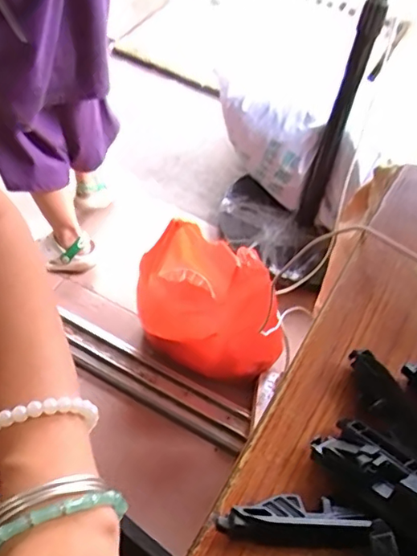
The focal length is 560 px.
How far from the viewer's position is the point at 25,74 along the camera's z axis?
32.17 inches

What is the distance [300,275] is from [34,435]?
0.948 meters

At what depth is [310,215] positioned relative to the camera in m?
1.246

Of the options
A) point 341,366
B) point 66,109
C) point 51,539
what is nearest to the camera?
point 51,539

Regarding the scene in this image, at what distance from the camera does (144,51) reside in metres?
2.264

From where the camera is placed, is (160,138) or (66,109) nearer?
(66,109)

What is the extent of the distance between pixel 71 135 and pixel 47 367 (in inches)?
31.12

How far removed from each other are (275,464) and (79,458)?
3.84 inches

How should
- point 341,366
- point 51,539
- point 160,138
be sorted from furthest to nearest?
point 160,138, point 341,366, point 51,539

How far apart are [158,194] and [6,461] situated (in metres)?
1.112

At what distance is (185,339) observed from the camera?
898 millimetres

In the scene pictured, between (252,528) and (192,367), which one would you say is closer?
(252,528)

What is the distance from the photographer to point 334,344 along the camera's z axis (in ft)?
1.062

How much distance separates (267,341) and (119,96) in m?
0.959

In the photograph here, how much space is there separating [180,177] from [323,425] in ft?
3.729

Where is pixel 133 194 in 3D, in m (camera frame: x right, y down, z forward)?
(-0.179, -0.196, 1.357)

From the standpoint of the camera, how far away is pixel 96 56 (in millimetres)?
897

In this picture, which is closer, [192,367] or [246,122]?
[192,367]

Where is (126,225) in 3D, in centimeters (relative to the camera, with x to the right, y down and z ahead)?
(-19.9, -12.5, 136.9)

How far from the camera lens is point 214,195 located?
1.314 meters

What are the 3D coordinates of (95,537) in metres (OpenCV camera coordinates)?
(-0.049, 0.113, 0.229)

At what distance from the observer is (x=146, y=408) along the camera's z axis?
91.6cm

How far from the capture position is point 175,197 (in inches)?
51.48
